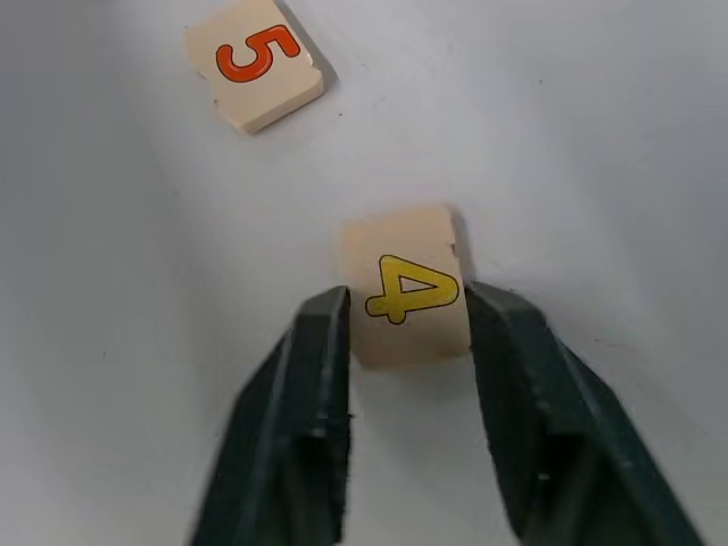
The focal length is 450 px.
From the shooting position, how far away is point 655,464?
2.33 inches

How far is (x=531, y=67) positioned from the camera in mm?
119

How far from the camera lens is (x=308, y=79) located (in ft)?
0.389

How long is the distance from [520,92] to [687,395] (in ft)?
0.273

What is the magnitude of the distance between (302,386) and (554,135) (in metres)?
0.091

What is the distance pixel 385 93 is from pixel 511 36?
0.125 feet

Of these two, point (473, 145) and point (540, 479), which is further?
point (473, 145)

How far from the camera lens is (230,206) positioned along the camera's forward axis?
11.6 cm

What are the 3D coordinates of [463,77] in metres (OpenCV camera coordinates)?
(0.026, -0.053, 0.120)

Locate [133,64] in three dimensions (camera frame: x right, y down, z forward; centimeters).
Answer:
(-6.7, -6.0, 12.6)

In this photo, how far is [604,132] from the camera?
0.114 m

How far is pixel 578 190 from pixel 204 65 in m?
0.105

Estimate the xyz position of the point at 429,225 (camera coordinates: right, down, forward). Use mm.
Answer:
(14, -11, 104)

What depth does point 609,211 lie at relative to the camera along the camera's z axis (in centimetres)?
11.0

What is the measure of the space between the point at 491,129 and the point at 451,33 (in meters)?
0.031

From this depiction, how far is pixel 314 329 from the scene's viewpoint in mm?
79

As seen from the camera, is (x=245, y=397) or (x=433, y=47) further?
(x=433, y=47)

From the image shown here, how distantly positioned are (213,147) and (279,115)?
0.065 ft

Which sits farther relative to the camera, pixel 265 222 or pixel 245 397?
pixel 265 222

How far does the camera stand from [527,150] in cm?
11.4

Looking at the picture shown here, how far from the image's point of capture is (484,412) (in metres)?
0.087
